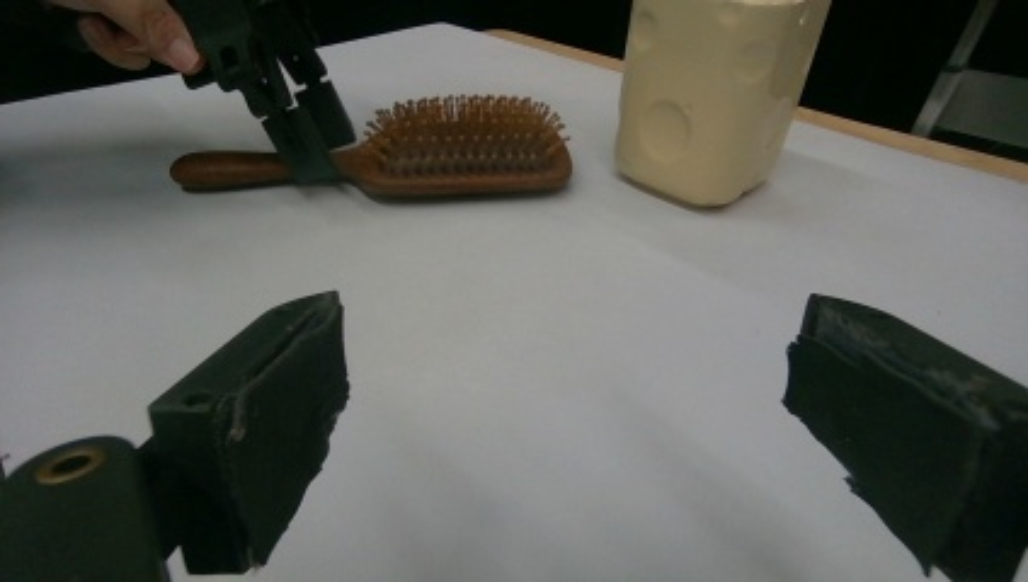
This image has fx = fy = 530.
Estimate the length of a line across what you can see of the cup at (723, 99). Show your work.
Physical span ≈ 9.8 cm
Endpoints: (621, 88), (797, 107)
Apparent span = √((797 - 621)² + (107 - 88)²) = 177 px
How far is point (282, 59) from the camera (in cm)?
30.2
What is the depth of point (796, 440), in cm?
18.3
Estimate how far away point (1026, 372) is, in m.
0.208
